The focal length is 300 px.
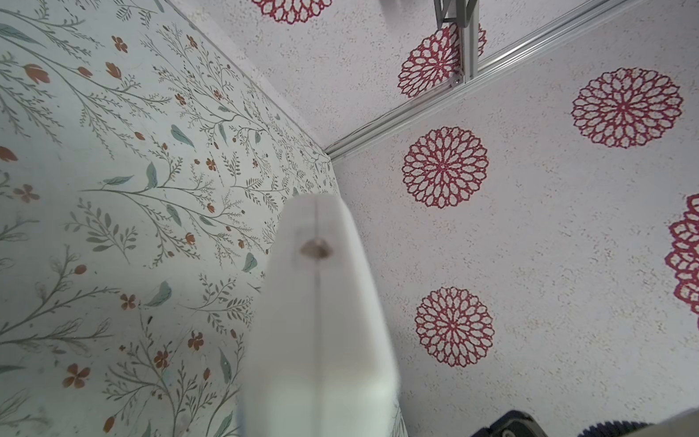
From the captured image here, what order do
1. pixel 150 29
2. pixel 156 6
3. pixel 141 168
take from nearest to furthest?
pixel 141 168 < pixel 150 29 < pixel 156 6

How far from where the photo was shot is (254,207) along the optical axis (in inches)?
16.37

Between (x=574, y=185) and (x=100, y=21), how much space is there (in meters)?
0.85

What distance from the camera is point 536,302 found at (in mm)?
682

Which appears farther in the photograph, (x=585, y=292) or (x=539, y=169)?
(x=539, y=169)

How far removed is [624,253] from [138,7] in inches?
35.44

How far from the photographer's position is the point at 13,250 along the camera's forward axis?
156 millimetres

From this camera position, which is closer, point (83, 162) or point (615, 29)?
point (83, 162)

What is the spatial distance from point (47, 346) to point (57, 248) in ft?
0.19

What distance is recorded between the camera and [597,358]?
2.062 ft

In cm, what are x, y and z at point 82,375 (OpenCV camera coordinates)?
(-16.8, 9.3, 16.7)

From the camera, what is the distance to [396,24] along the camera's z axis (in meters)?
0.62

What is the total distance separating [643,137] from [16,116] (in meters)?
0.95

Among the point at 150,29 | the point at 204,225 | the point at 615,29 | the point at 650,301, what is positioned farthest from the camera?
the point at 615,29

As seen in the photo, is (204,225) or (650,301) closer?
(204,225)

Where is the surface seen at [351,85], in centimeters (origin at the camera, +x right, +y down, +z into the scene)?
(-0.2, -29.9, 72.8)

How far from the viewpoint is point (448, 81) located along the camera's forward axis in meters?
0.82

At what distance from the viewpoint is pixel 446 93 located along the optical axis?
0.82m

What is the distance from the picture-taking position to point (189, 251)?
280mm

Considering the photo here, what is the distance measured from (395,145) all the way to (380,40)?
28.5 centimetres

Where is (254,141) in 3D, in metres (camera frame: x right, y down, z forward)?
(-0.162, -0.121, 0.486)

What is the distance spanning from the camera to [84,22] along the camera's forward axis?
0.846 ft

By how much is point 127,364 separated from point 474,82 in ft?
2.88
